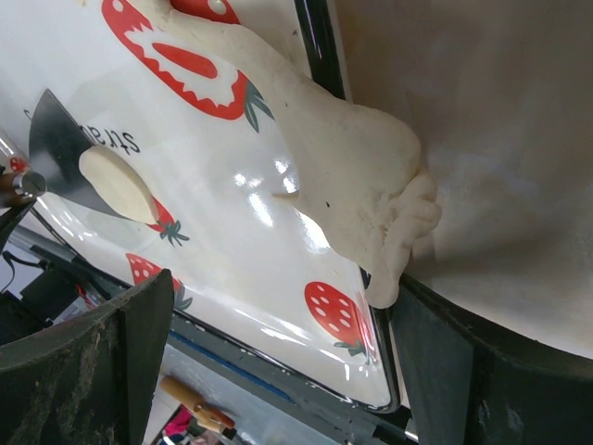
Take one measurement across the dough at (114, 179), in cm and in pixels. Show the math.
True span ≈ 5.4 cm
Endpoints: (88, 149), (152, 224)
Span in pixels = sqrt((152 - 88)^2 + (224 - 149)^2) = 99 px
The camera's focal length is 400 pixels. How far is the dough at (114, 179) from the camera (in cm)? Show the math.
Depth = focal length * true span / span in pixels = 400 * 5.4 / 99 = 21.8 cm
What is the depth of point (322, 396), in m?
0.322
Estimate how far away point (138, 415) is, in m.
0.113
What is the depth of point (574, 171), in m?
0.086
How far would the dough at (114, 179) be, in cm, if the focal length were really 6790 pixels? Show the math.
Depth = focal length * true span / span in pixels = 6790 * 5.4 / 99 = 370.4 cm
